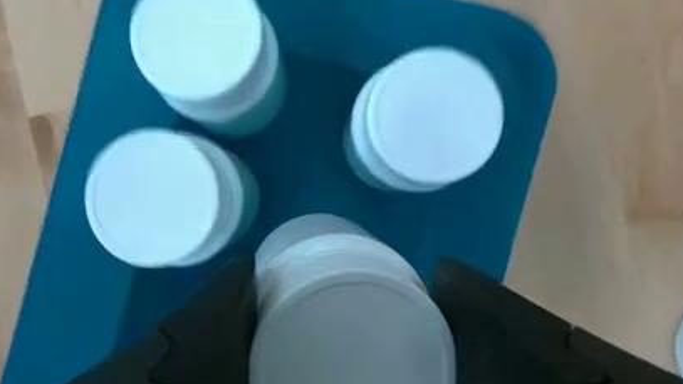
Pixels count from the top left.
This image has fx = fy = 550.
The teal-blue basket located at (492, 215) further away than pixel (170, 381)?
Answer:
Yes
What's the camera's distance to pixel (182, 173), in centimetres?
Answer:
13.7 centimetres
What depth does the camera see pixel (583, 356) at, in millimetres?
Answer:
68 millimetres
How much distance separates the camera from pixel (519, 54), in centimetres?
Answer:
16.2 centimetres
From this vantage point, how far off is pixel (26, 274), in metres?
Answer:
0.212 metres
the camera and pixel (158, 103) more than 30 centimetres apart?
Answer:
No
